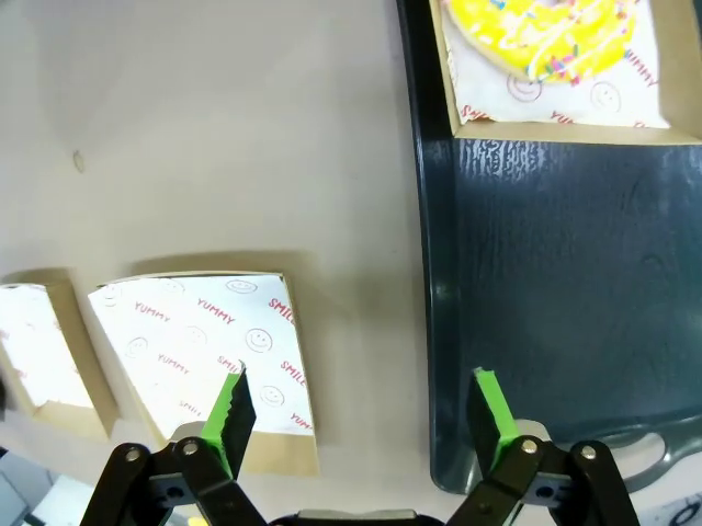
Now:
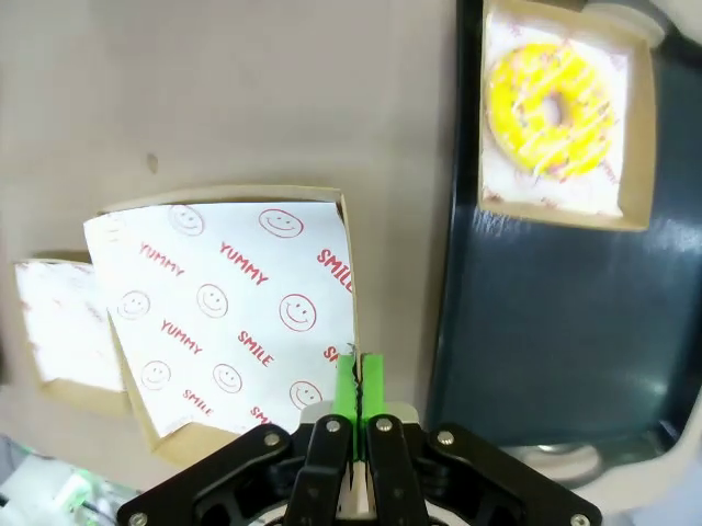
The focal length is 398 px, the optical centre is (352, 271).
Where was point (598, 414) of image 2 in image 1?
[658, 396]
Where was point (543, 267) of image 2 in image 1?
[570, 212]
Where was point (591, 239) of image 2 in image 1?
[631, 166]
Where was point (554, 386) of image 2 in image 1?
[601, 368]
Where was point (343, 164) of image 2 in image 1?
[274, 113]
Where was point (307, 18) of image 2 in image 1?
out of view
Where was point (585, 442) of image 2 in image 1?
[647, 430]
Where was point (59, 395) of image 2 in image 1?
[50, 419]
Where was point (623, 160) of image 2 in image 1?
[656, 52]
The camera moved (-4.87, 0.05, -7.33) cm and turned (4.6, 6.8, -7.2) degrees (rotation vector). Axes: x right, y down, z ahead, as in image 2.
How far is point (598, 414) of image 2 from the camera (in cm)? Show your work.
In image 1: (658, 396)
Lens distortion: too large to triangulate
Depth by eye ~ 30.5 cm
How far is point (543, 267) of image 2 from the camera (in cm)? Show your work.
In image 1: (570, 212)
Lens distortion: too large to triangulate
Depth by eye ~ 27.5 cm
